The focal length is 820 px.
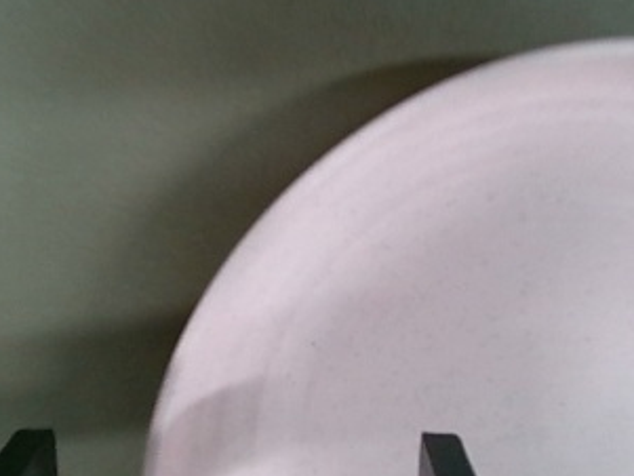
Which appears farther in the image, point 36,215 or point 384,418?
point 384,418

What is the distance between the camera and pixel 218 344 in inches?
7.02

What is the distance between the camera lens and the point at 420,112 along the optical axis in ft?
0.563

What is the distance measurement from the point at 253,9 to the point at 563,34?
73mm

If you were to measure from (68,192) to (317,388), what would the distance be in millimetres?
74

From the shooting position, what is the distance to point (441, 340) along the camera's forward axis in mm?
201

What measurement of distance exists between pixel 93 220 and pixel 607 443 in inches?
5.64

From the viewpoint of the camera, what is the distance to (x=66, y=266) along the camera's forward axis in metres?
0.184

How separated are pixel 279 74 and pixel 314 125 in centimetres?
1.4

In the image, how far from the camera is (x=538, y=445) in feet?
0.707

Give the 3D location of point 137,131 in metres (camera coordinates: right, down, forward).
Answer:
(-0.040, -0.024, 0.178)

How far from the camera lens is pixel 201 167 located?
7.24 inches

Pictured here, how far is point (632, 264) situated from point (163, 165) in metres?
0.117

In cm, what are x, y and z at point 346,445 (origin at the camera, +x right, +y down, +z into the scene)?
(0.7, 5.1, 20.4)

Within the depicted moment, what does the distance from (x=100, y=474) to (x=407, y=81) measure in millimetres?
121

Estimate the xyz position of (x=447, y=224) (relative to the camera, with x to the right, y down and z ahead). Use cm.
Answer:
(3.0, -0.3, 19.2)

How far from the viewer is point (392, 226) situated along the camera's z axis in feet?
0.618

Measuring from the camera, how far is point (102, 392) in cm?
19.6

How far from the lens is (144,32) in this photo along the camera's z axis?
0.565 ft
